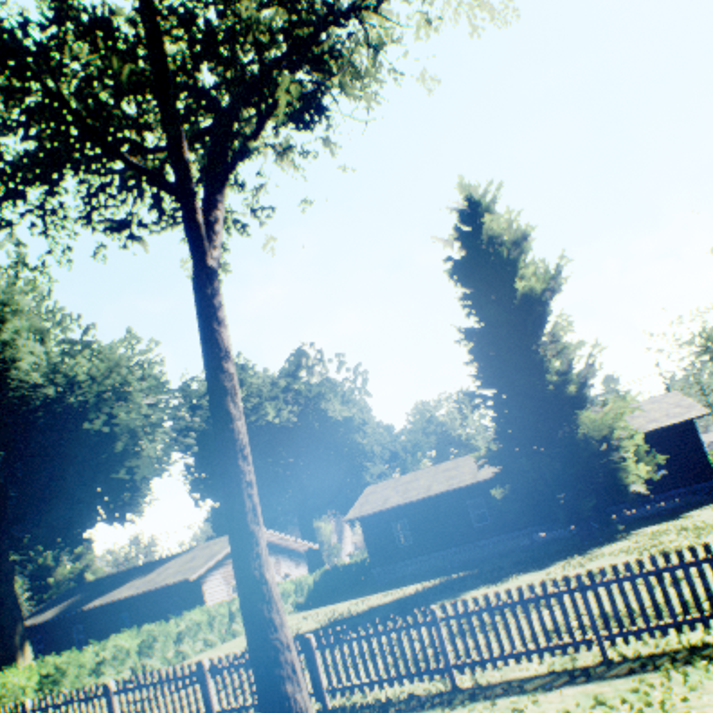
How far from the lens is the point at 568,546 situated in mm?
27402

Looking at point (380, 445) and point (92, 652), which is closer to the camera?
point (92, 652)

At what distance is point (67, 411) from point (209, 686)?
22329mm

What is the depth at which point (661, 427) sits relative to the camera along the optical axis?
99.2ft

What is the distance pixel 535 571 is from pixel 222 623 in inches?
591

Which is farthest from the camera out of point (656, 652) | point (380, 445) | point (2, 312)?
point (380, 445)

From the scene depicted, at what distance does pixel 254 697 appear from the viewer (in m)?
10.5

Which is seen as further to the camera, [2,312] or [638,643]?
[2,312]

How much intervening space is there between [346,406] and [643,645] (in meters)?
44.7

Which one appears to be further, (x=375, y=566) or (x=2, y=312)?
(x=375, y=566)

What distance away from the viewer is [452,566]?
110 ft

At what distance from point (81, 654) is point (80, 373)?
44.0 ft

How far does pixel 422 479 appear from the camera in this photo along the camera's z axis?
37873mm

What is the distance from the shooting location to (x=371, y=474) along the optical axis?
57034 mm

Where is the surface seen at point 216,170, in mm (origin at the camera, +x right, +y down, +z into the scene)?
(-2857, -3702, 12411)

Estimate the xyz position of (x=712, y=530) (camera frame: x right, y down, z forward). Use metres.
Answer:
(12.47, 6.17, 19.50)

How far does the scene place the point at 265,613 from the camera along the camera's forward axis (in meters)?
8.78

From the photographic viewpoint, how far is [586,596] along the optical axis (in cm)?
881

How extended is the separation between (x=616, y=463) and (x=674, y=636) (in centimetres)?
1889

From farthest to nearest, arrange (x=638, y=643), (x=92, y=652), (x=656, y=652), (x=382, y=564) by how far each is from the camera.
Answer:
(x=382, y=564), (x=92, y=652), (x=638, y=643), (x=656, y=652)

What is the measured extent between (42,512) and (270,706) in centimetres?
2989

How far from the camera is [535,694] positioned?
25.7 ft

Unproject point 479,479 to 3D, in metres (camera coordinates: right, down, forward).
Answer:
(7.21, 7.38, 33.02)
